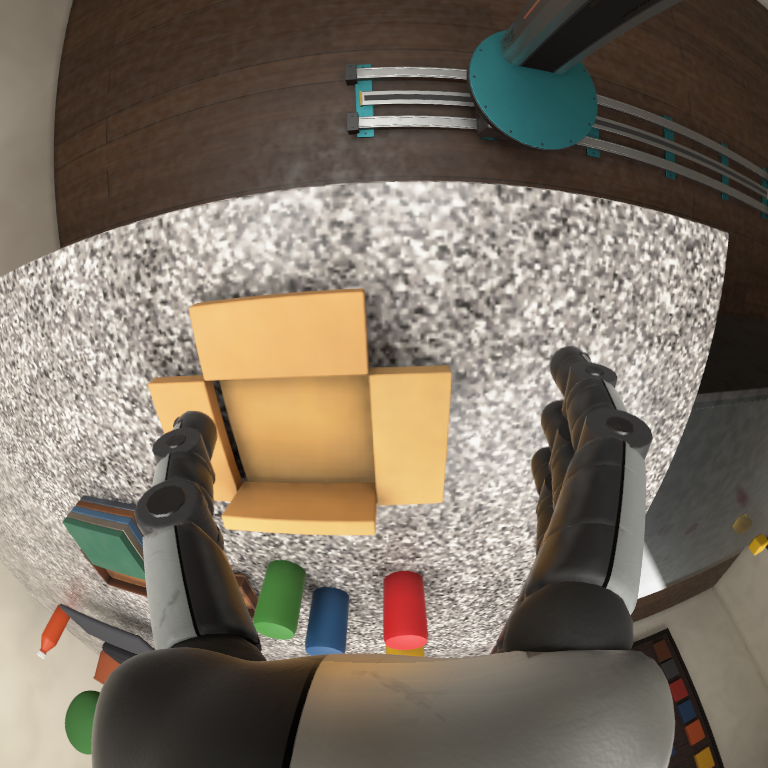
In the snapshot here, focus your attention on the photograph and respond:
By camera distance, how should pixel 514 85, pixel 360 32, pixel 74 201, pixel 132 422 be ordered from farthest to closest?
pixel 74 201 > pixel 360 32 > pixel 514 85 > pixel 132 422

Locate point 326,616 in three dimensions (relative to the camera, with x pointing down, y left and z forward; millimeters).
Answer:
(291, 72, 376)

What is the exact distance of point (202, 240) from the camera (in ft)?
0.764

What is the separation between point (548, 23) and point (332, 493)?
1020 millimetres

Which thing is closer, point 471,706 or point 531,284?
point 471,706

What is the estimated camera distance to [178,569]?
0.061 m

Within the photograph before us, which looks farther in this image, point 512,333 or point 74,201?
point 74,201

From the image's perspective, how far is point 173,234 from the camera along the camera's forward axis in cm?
22.9

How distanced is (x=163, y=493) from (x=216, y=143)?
4.668 ft

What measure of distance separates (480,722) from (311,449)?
0.299 meters

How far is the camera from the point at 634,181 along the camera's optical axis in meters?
1.039

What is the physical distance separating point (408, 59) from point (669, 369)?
4.270 feet

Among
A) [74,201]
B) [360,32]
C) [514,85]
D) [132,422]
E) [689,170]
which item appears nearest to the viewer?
[132,422]

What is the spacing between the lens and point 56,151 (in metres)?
0.903

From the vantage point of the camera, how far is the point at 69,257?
0.228m

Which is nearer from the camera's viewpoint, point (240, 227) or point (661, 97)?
point (240, 227)

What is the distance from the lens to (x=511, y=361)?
10.93 inches

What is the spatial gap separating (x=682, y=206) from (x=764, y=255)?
33.15 inches

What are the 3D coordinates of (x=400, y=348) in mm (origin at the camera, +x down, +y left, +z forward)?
(-27, -13, 273)

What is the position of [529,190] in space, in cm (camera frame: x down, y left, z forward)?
(-14.1, -10.6, 21.8)

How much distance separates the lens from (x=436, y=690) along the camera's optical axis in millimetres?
25

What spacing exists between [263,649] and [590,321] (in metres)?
0.770

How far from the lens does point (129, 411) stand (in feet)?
0.983
